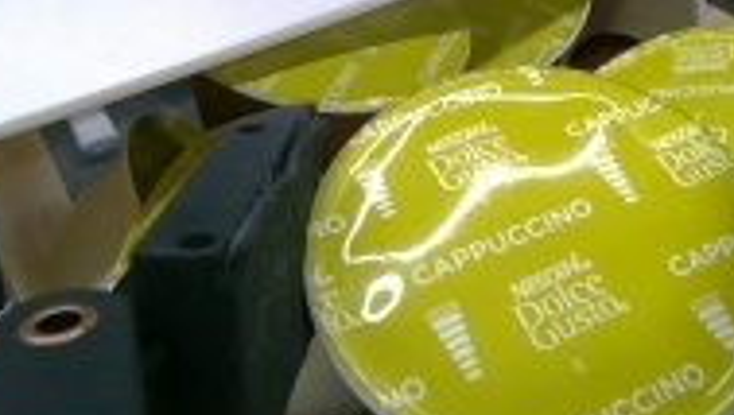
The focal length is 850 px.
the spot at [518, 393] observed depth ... 8.0 cm
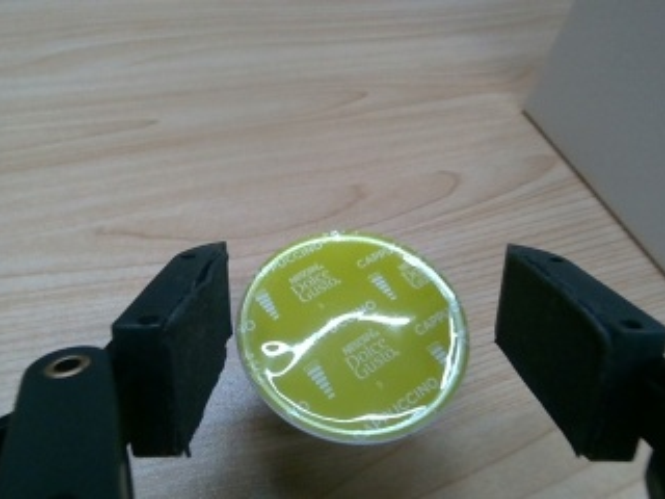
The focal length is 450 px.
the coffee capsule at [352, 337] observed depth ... 8.8 cm
